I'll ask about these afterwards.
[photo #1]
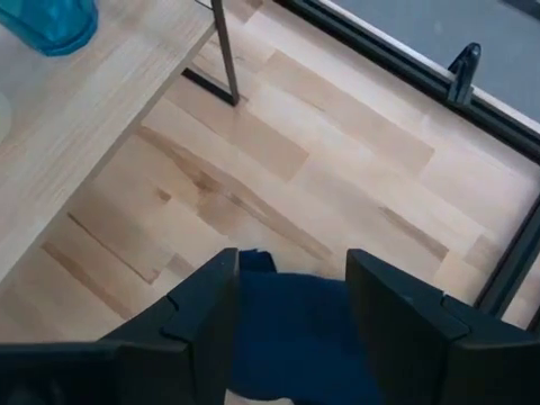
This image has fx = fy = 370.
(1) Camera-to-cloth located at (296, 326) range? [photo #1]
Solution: 35.3 centimeters.
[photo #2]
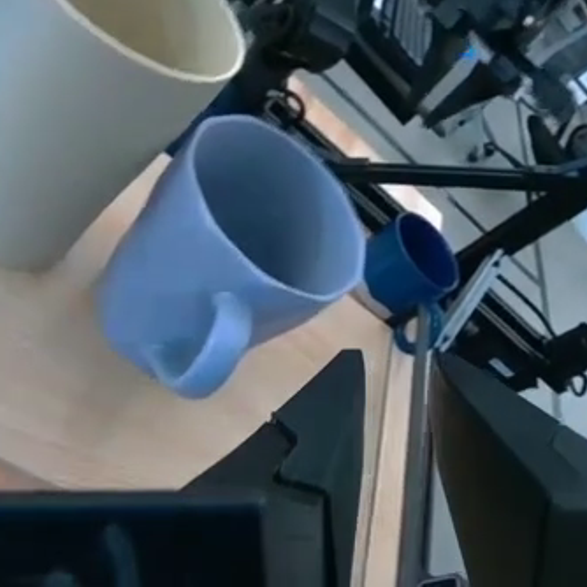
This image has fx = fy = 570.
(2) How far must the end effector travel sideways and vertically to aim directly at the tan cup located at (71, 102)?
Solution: Left by 9.7 centimeters / up by 4.6 centimeters.
